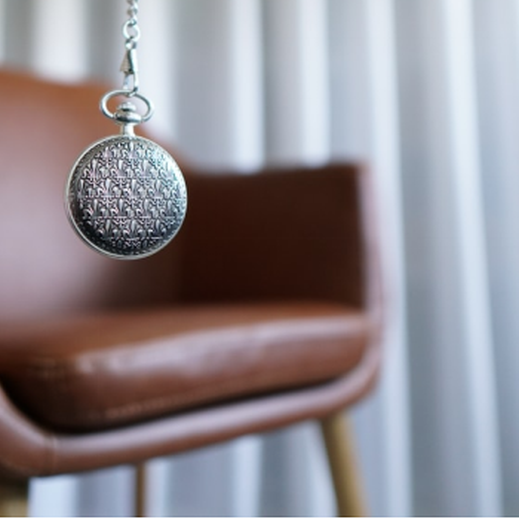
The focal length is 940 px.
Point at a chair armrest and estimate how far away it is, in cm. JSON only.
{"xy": [282, 237], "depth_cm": 121.6}
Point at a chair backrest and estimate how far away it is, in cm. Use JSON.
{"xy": [14, 189], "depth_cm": 123.2}
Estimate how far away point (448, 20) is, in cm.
147.3
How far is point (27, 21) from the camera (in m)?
1.536
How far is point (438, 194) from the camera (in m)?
1.430
